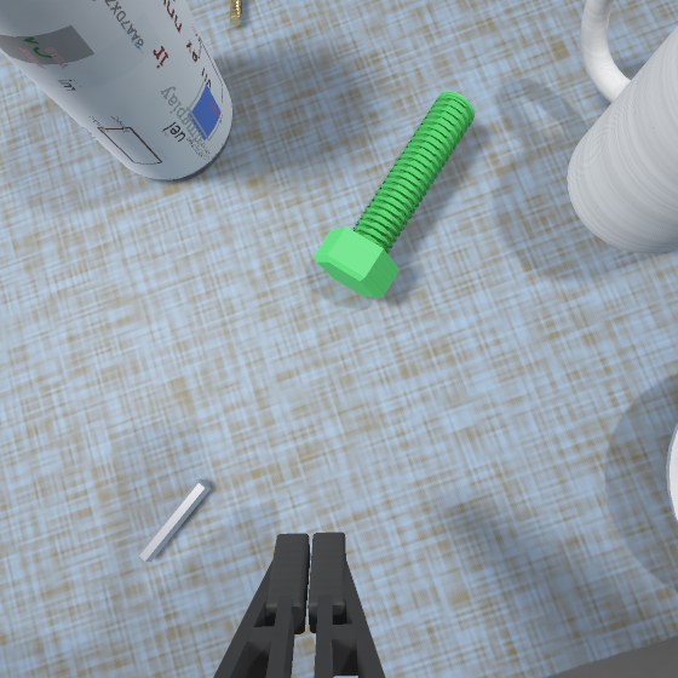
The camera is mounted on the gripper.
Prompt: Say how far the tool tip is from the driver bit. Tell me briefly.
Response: It measures 106 mm.

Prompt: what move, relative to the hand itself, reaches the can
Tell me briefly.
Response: That's 67 mm left, 129 mm up and 79 mm forward.

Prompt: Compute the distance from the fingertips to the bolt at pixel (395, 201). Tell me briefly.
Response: approx 138 mm

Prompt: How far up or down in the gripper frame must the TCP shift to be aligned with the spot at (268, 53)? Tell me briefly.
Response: Just 160 mm up.

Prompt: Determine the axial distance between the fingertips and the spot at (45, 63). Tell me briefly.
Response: Approximately 67 mm.

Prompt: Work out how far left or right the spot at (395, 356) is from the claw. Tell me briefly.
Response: 34 mm right.

